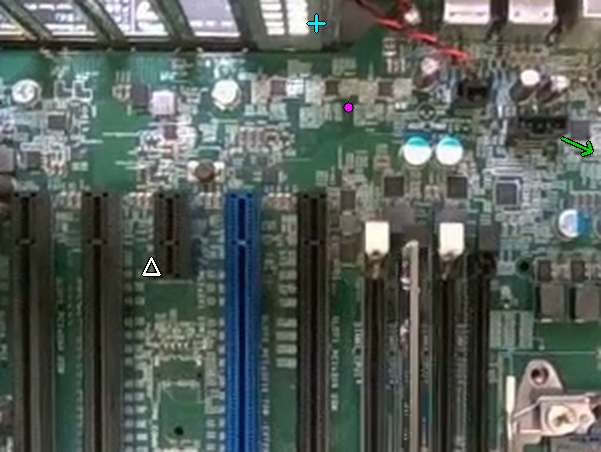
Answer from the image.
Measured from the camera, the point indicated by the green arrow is 0.236 m away.
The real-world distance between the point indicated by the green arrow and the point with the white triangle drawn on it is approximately 0.135 m.
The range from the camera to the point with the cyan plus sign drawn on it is 0.221 m.
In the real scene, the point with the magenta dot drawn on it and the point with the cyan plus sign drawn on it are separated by 0.029 m, point to point.
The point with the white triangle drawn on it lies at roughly 0.237 m from the camera.
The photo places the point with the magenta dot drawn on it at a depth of 0.240 m.
